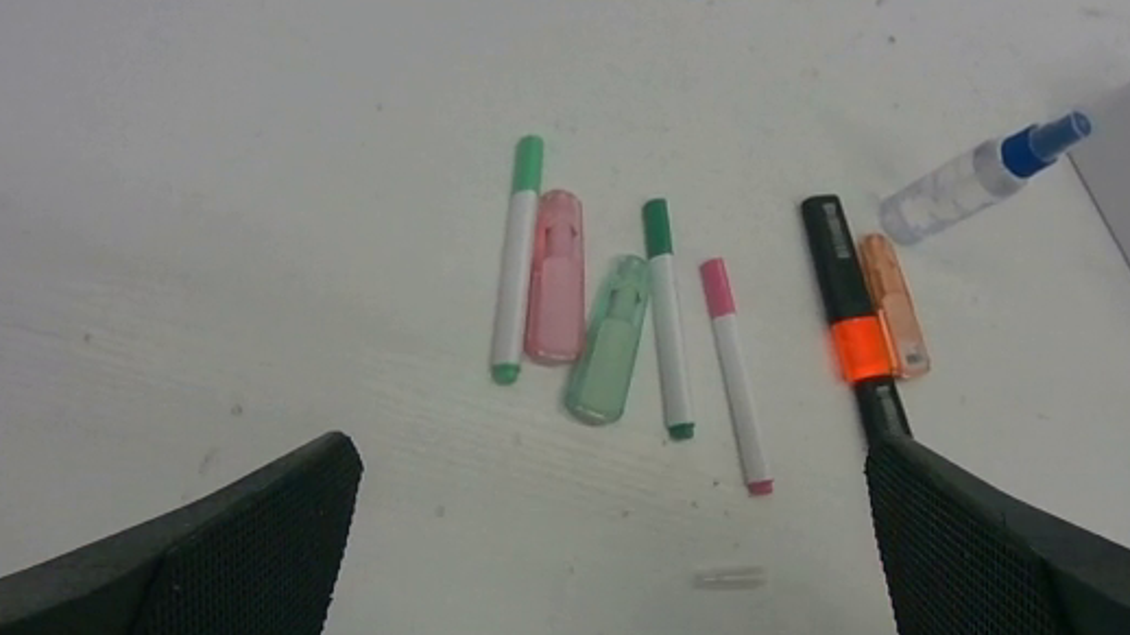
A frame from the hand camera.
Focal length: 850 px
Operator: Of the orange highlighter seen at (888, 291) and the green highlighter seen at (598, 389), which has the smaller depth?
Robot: In this photo, of the orange highlighter seen at (888, 291) and the green highlighter seen at (598, 389), the one closer to the camera is the green highlighter.
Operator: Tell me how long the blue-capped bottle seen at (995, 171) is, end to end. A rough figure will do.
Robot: The estimated length of the blue-capped bottle seen at (995, 171) is 5 in.
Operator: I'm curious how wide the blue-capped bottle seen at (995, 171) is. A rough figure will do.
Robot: To grasp the blue-capped bottle seen at (995, 171), the gripper must open about 1 in.
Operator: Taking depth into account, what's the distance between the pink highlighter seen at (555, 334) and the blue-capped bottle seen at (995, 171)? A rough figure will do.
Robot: The segment joining the pink highlighter seen at (555, 334) and the blue-capped bottle seen at (995, 171) has a length of 9 in.
